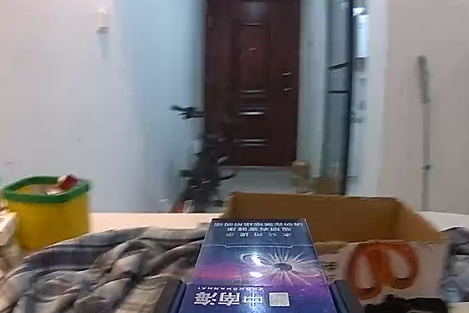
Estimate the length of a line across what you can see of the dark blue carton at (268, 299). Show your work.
Actual size ≈ 4.7 cm
Edge pixels: (182, 299), (334, 300)
Size in pixels = √((334 − 182)² + (300 − 299)²) = 152 px
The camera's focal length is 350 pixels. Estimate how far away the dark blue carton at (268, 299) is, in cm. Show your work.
Distance = focal length × actual size / size in pixels = 350 × 4.7 / 152 = 10.8 cm
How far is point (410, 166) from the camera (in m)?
1.62
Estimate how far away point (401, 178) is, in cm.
163.9
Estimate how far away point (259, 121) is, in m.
4.20
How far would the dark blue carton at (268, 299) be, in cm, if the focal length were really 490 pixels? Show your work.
Distance = focal length × actual size / size in pixels = 490 × 4.7 / 152 = 15.2 cm
